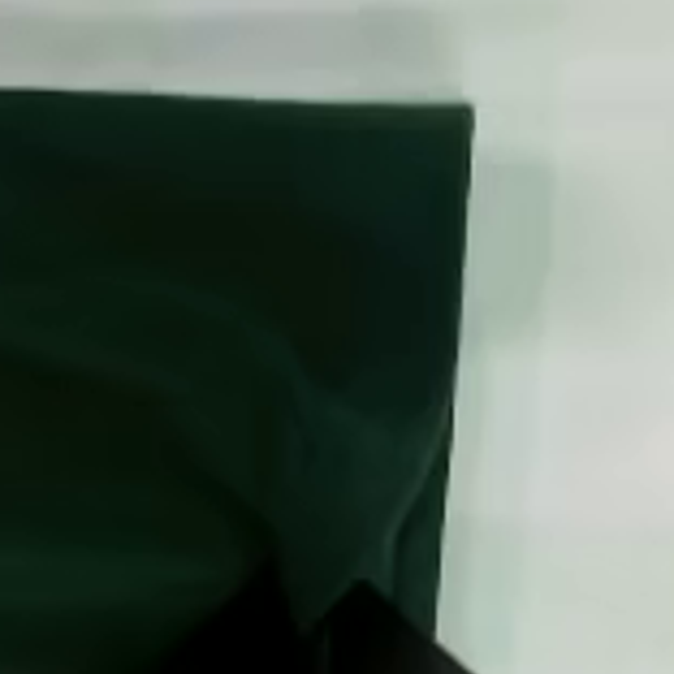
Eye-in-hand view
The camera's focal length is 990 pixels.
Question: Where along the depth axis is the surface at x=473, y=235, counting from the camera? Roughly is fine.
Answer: roughly 0.21 meters

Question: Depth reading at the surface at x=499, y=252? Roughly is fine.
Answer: roughly 0.22 meters

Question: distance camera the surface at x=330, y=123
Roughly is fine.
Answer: roughly 0.21 meters

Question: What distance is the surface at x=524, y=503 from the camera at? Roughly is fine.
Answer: roughly 0.23 meters

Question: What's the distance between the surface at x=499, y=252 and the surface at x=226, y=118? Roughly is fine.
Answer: roughly 0.06 meters

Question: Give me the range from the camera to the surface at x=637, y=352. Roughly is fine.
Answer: roughly 0.22 meters

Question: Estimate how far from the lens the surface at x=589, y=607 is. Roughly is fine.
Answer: roughly 0.23 meters

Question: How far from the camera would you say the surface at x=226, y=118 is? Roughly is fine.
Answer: roughly 0.21 meters

